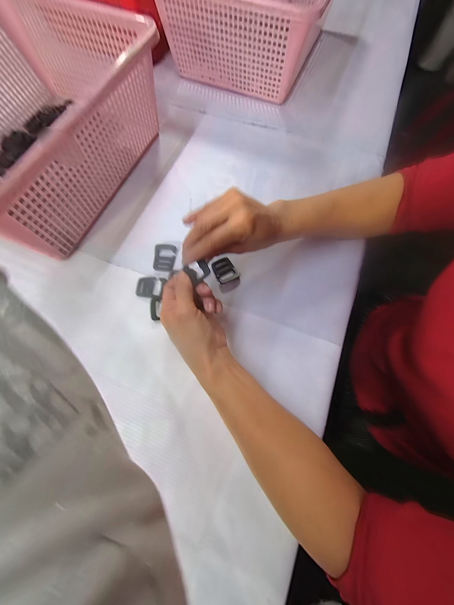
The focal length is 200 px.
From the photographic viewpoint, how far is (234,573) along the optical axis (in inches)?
7.94

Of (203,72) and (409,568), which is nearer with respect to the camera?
(409,568)

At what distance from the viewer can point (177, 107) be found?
403mm

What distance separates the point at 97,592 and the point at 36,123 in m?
0.623

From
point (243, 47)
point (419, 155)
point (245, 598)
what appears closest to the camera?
point (245, 598)

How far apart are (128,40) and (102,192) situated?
22.4cm

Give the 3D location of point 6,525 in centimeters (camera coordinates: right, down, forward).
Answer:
(-7.6, 7.6, 6.7)

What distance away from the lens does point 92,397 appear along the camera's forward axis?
0.392 ft

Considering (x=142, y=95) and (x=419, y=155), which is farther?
(x=419, y=155)

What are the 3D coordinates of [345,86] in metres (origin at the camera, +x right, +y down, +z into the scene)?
(0.253, -0.462, 0.419)

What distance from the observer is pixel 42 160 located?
0.212m

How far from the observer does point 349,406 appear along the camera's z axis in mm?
380

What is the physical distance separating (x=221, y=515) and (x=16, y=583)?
0.734 feet

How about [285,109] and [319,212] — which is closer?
[319,212]

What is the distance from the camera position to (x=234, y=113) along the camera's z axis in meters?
0.407

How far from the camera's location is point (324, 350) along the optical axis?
0.264 m

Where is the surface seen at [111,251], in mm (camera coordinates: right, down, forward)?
(-181, -80, 309)

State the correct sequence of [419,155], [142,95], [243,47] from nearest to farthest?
[142,95] → [243,47] → [419,155]

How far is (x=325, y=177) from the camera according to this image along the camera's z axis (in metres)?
0.368

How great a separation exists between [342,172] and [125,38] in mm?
405

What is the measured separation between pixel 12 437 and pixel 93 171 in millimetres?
335

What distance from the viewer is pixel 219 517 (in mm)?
217

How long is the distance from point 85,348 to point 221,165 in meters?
0.380
